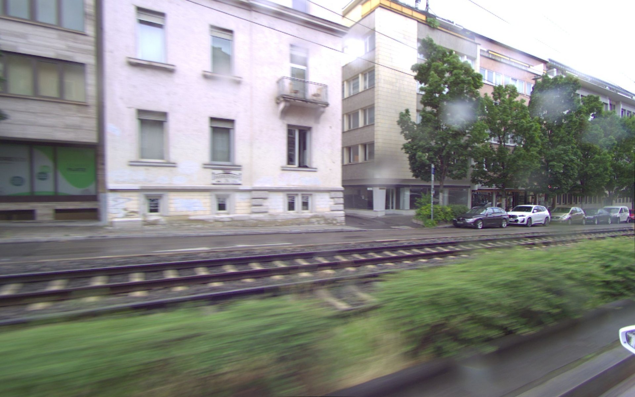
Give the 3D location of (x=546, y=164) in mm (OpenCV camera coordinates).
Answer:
(20606, -3216, 29634)

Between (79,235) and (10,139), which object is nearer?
(79,235)

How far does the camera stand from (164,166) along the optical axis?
49.1ft

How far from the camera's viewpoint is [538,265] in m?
3.36

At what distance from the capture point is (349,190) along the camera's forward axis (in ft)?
107

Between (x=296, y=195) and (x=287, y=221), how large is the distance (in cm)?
152

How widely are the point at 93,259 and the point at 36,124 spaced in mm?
11482

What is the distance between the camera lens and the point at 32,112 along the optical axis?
14541 mm

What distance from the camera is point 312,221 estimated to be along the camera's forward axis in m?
18.8

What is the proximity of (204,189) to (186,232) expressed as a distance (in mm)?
2797

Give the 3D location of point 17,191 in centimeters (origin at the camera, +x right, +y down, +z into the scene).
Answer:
(-1433, -42, 1540)

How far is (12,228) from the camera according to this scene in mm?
12062

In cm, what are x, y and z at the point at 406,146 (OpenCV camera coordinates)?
(614, -372, 2295)

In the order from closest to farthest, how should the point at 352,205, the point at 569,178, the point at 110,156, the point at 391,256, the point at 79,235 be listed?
the point at 391,256, the point at 79,235, the point at 110,156, the point at 352,205, the point at 569,178

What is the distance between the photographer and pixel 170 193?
15157 mm

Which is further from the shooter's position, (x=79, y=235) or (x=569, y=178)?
(x=569, y=178)

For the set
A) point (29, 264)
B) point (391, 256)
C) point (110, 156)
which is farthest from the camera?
point (110, 156)

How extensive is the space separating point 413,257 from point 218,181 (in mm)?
10720

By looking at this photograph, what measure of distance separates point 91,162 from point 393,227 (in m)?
16.7

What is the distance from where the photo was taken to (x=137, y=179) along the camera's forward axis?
47.4ft

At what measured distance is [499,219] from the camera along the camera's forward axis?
22.9 meters

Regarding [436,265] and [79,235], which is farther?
[79,235]

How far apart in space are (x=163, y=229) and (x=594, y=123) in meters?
42.8
